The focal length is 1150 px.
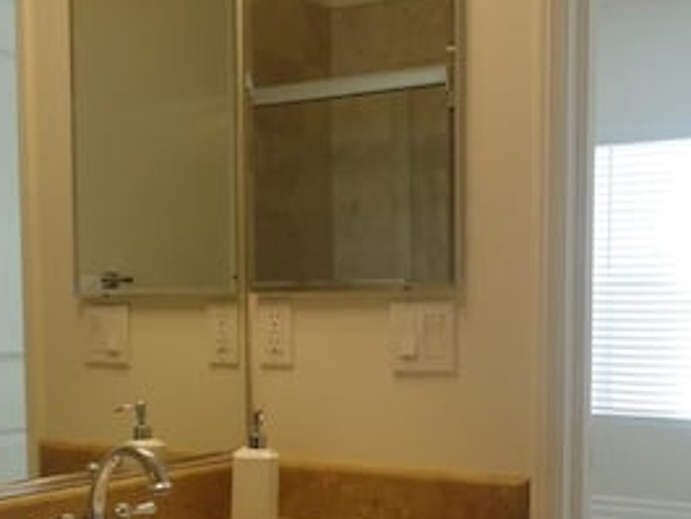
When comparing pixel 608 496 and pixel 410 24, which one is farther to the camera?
pixel 608 496

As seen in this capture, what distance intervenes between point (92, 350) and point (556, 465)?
765 millimetres

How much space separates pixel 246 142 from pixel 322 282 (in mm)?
311

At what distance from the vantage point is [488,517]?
1.73 meters

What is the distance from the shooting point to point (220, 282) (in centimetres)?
206

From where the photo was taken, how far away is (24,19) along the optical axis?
1.75 m

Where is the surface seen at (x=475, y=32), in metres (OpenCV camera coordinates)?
(0.20, -0.34, 1.82)

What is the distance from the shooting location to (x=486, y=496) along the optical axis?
5.68 feet

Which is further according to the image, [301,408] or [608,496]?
[608,496]

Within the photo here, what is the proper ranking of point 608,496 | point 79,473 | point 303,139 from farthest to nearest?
point 608,496, point 303,139, point 79,473

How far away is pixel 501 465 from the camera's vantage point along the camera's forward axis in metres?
1.74

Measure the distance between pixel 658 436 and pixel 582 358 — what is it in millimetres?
4116

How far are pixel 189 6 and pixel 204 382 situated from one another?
66 cm

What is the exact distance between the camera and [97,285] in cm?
190

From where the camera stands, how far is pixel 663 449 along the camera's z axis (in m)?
5.61

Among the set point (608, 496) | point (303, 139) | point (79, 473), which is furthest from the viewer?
point (608, 496)

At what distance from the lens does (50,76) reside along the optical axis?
1803 mm

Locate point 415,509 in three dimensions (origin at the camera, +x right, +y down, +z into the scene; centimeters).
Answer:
(11, 40, 180)

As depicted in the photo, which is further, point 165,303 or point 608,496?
point 608,496

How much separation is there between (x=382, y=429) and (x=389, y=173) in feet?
1.38

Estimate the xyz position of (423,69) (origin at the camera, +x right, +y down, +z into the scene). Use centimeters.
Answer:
(12, -30, 188)

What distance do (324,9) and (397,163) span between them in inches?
12.4

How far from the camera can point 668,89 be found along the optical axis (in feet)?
18.4
